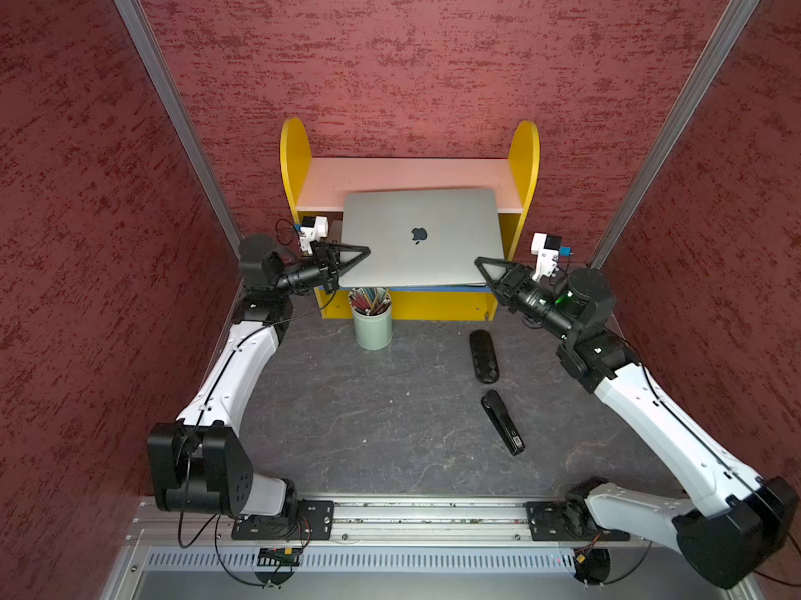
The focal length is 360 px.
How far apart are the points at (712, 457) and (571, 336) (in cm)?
20.5
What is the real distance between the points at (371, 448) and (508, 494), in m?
0.321
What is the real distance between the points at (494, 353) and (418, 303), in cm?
27.1
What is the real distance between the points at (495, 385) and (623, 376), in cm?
47.7
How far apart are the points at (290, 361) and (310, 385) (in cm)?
9.8
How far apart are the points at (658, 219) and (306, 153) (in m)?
0.931
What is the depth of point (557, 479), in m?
0.815
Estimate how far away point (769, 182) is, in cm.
67.5
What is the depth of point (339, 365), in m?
0.994
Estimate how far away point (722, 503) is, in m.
0.397
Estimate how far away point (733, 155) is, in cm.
74.7
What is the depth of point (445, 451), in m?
0.850
